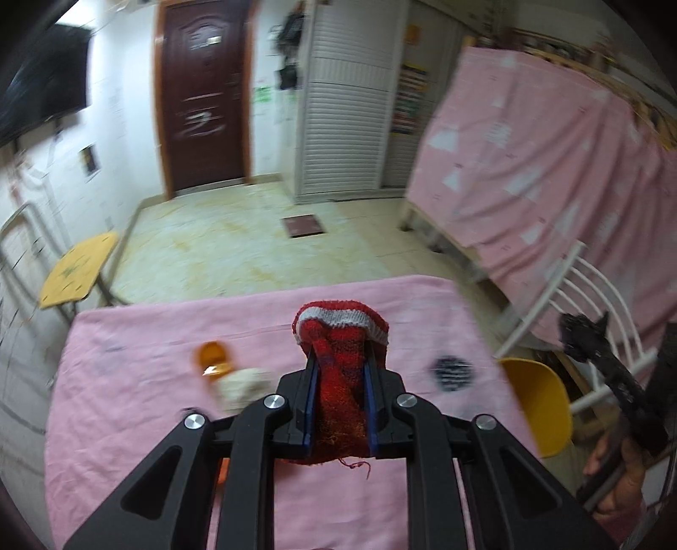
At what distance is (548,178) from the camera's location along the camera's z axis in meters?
0.886

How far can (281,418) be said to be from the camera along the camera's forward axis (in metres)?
0.072

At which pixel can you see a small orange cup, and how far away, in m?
(211, 358), 0.234 m

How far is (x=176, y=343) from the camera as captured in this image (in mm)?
250

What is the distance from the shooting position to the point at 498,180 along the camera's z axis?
112.6cm

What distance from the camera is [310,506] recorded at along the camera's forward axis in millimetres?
158

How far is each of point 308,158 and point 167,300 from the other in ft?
4.640

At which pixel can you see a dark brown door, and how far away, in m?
[203,97], 1.572 m

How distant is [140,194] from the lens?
5.986ft

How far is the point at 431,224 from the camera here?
63.00 inches

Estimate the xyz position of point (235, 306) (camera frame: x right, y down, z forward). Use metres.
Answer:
(-0.126, 0.021, 0.295)

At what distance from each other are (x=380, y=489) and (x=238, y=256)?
154.7 cm

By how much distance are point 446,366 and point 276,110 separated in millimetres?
2451

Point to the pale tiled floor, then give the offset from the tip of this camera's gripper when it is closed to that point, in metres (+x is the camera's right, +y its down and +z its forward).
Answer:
(237, 250), offset (-0.658, -0.282, 1.437)

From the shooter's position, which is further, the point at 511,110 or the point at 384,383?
the point at 511,110

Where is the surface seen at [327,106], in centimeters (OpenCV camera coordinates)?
(-9.3, -132.4, 155.0)

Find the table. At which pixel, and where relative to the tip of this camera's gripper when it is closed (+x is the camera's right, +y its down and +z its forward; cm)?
[148,338], offset (-22.9, 2.5, 11.4)

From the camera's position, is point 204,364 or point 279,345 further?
point 279,345

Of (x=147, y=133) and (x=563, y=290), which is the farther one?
(x=147, y=133)

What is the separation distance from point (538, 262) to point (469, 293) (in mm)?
532

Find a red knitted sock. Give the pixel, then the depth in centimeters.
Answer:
(340, 360), 10.1 centimeters

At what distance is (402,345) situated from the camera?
288mm
